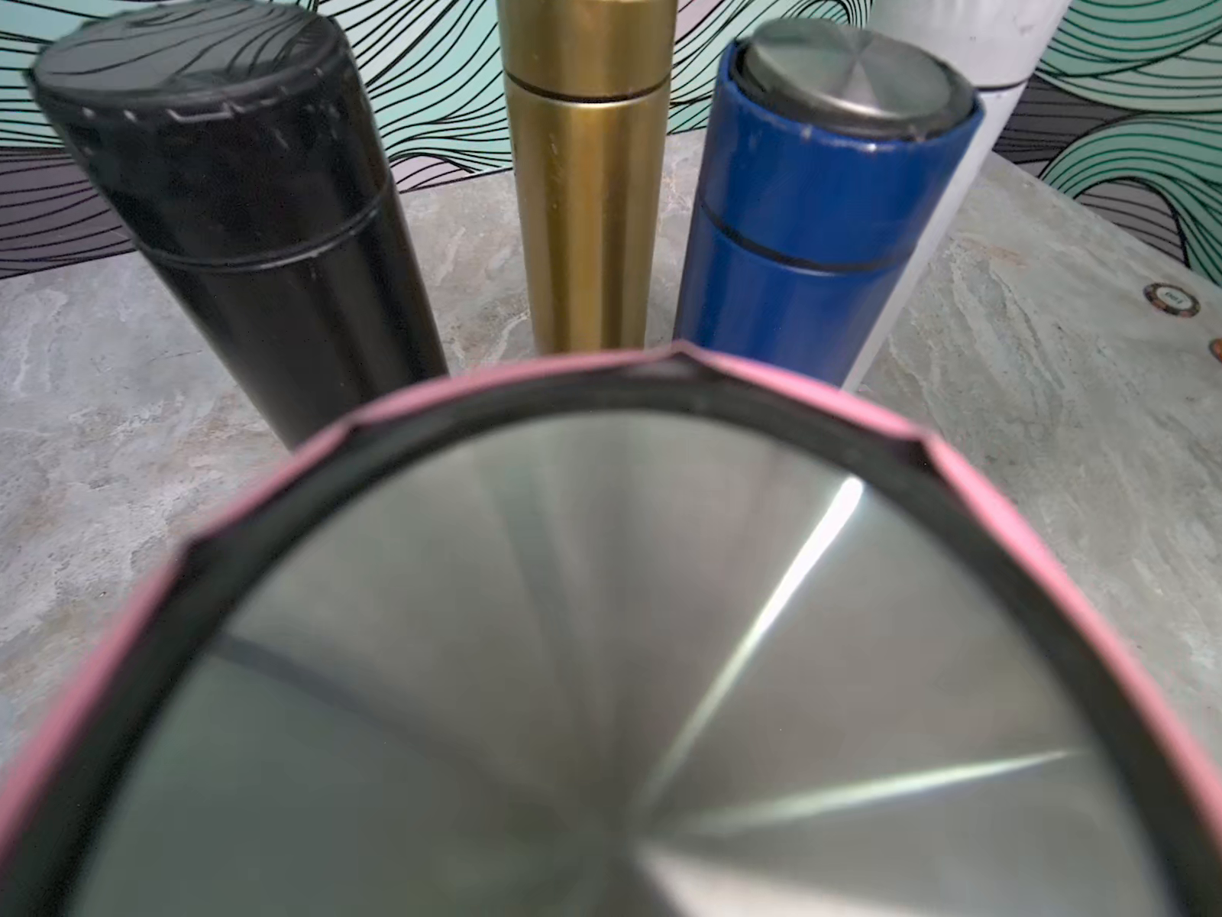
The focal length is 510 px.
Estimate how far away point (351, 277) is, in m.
0.134
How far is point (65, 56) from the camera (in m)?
0.106
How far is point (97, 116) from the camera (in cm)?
9.7
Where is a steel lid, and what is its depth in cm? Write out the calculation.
Location: (833, 74)
Edges: (743, 49), (969, 114)
Size in pixels = √((969 - 743)² + (114 - 49)²) = 235 px
True size ≈ 5.3 cm
Distance = focal length × true size / size in pixels = 510 × 5.3 / 235 = 11.5 cm
